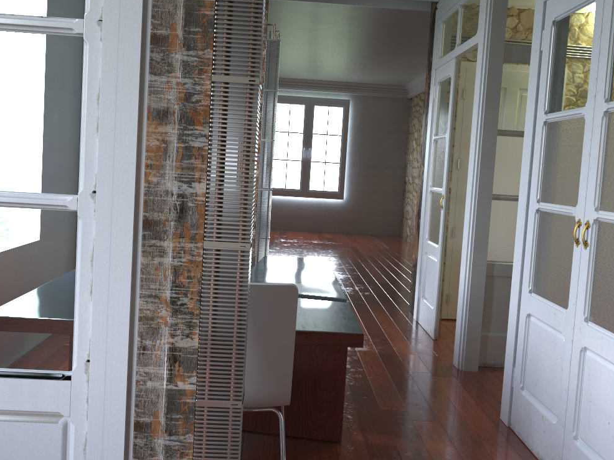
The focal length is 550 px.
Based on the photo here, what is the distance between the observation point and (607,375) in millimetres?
2125

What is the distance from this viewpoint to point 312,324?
2.24 m

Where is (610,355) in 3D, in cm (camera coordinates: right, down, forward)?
(113, 47, 209)

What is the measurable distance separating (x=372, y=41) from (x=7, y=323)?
662 centimetres

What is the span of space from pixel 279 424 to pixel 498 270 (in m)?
2.31

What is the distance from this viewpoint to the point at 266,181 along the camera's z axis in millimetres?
4420

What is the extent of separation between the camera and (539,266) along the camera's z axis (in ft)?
8.85

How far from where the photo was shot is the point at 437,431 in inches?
112

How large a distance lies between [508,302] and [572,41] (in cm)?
191

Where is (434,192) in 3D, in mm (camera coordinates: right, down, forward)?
(1056, -314, 4572)

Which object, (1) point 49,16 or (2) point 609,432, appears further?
(2) point 609,432

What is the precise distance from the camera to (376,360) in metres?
3.81

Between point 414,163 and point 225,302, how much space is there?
9.39m

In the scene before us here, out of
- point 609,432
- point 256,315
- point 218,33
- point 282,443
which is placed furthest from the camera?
point 609,432

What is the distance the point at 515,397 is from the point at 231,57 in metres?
2.37

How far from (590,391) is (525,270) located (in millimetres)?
721

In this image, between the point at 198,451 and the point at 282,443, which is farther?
the point at 282,443

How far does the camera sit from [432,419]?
2.97m

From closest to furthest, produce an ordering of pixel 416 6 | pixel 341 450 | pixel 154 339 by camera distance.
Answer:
pixel 154 339 → pixel 341 450 → pixel 416 6

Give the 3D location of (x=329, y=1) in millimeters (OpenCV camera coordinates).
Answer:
(206, -2069, 4888)

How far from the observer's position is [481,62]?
353 cm

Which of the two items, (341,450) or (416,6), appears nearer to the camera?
(341,450)

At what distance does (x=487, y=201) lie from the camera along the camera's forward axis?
360 centimetres
